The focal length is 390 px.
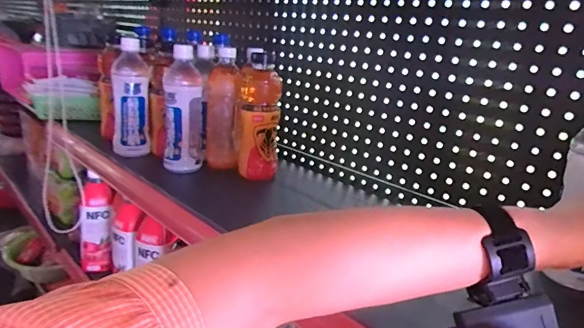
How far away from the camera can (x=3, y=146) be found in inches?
65.65

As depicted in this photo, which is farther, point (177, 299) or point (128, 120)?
point (128, 120)

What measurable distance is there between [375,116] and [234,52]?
1.496 feet

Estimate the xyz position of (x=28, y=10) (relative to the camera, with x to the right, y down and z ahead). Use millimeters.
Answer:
(-1553, -906, 2329)

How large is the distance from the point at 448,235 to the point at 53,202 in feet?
3.993

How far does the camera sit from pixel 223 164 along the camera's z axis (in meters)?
0.716

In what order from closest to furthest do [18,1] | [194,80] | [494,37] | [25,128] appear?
1. [494,37]
2. [194,80]
3. [25,128]
4. [18,1]

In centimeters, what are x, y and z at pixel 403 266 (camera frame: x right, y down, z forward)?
(7.9, 7.2, 27.2)

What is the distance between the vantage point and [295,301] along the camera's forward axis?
0.262 meters

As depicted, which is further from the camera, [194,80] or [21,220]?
[21,220]

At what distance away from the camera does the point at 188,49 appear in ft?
2.121

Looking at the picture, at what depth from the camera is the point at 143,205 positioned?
0.779 m

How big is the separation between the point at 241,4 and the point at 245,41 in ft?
0.272

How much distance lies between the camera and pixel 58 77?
36.31 inches

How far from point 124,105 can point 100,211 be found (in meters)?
0.334

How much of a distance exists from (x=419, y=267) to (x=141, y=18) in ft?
3.673

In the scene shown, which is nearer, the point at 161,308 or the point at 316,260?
the point at 161,308

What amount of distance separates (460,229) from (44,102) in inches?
37.92

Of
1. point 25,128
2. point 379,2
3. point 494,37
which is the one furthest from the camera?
point 25,128

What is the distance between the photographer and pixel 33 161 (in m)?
1.549

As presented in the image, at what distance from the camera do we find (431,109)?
0.809 ft

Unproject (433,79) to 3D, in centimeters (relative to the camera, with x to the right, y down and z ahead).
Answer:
(9.1, -5.4, 24.2)

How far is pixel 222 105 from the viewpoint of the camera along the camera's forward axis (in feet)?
2.224
